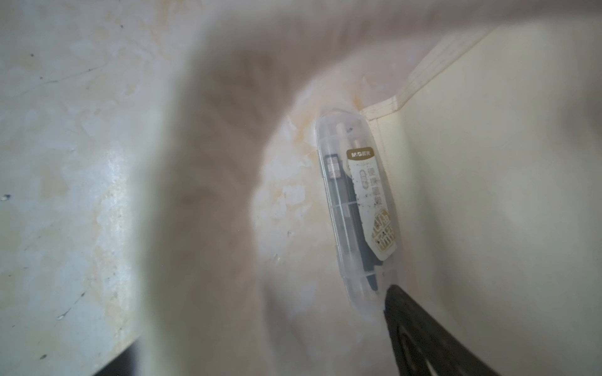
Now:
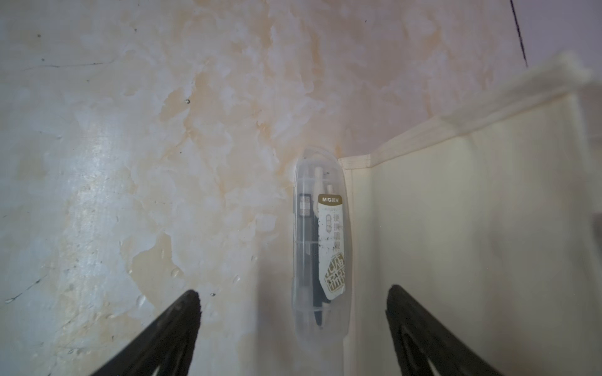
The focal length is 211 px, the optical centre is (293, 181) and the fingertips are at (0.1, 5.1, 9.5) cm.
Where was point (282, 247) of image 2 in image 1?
[318, 216]
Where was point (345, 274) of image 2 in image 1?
[392, 230]
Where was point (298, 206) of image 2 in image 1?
[326, 170]
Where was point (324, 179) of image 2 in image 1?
[348, 135]
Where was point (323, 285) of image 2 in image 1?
[372, 246]
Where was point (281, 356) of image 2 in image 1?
[340, 330]
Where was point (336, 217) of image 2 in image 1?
[371, 171]
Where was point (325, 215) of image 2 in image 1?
[359, 171]
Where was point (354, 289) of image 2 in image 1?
[404, 245]
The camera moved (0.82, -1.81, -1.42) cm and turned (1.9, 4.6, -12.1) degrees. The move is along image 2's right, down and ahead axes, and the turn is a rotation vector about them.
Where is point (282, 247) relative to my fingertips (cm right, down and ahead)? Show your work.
Match in image 1: (318, 216)
Lens distortion: small, but non-square pixels can throw off triangulation
Depth ≈ 16.8 cm
Right of the camera ≈ -0.9 cm
Down from the camera ≈ 5.0 cm
From the fingertips = (right, down, depth) - fingertips = (-0.9, 5.0, 16.8) - (0.1, 5.1, 9.5) = (-1.0, -0.1, 7.3) cm
Between the fingers? no
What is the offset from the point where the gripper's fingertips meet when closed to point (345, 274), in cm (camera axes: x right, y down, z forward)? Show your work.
Match in image 1: (392, 230)
Lens distortion: small, but non-square pixels can throw off triangulation
Depth ≈ 16.2 cm
Right of the camera ≈ 4.0 cm
Down from the camera ≈ 6.7 cm
From the fingertips = (right, down, depth) - fingertips = (4.0, 6.7, 16.2) - (0.1, 5.1, 9.5) = (3.9, 1.6, 6.7) cm
Between the fingers? no
